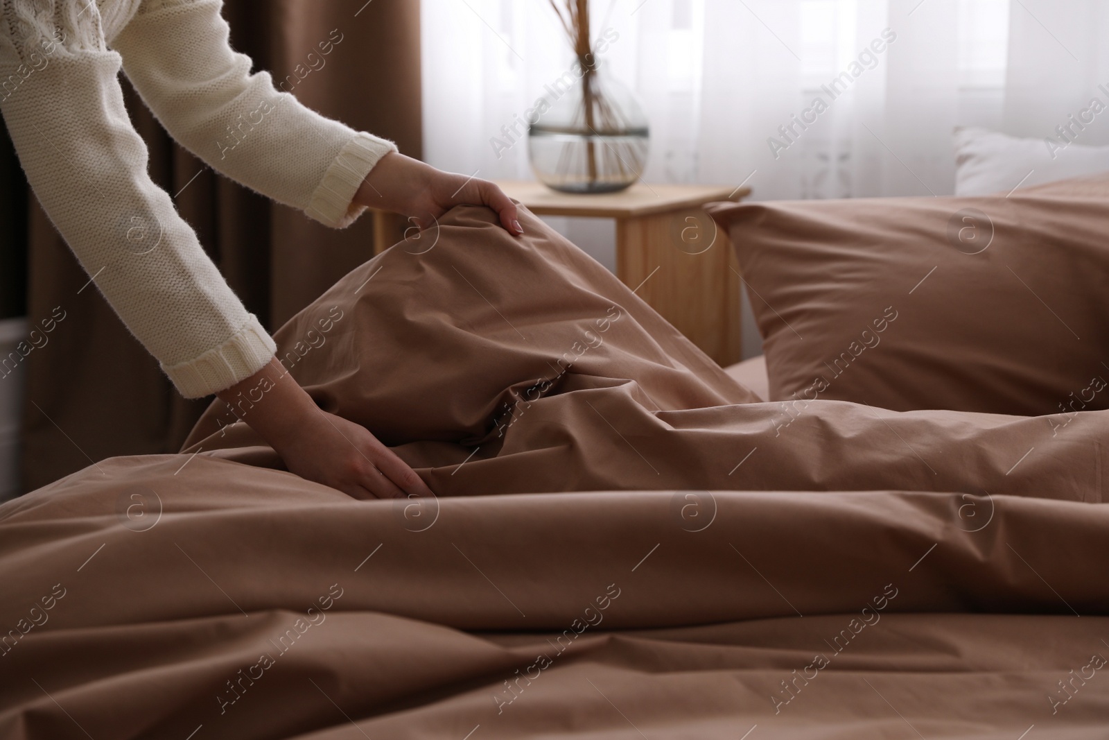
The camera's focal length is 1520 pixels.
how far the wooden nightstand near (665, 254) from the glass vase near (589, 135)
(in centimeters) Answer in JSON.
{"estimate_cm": 20.8}
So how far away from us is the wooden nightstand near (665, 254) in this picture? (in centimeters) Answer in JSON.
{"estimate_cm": 220.1}
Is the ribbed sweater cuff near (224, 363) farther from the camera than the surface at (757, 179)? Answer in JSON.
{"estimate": false}
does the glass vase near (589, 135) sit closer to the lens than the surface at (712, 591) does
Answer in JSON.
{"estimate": false}
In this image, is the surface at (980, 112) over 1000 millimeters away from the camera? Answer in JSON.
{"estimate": true}
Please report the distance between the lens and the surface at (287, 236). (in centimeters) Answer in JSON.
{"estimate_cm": 251.7}
